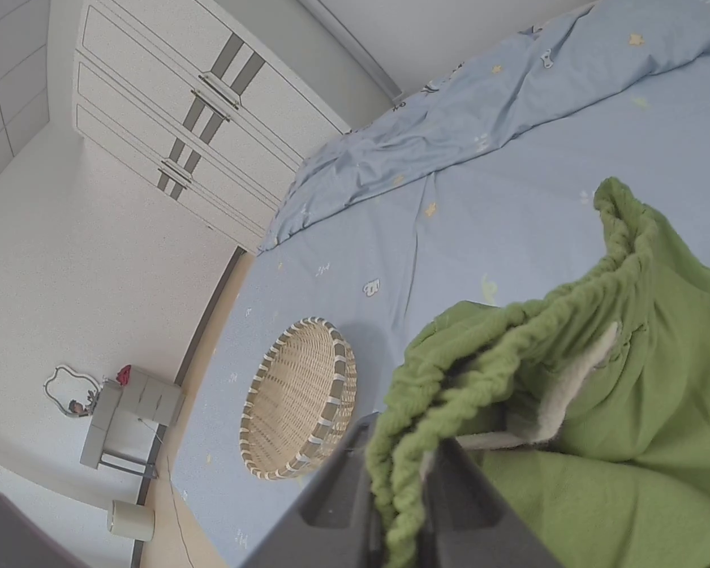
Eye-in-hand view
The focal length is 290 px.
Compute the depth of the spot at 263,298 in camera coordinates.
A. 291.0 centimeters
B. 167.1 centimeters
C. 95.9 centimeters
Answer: C
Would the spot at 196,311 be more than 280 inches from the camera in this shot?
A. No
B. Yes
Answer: A
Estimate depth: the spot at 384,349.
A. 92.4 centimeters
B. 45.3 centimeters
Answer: B
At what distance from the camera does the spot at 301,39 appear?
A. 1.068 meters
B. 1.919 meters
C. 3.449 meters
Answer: A
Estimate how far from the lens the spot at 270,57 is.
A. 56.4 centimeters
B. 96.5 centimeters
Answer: B
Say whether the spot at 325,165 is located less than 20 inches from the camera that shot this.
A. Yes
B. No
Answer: B
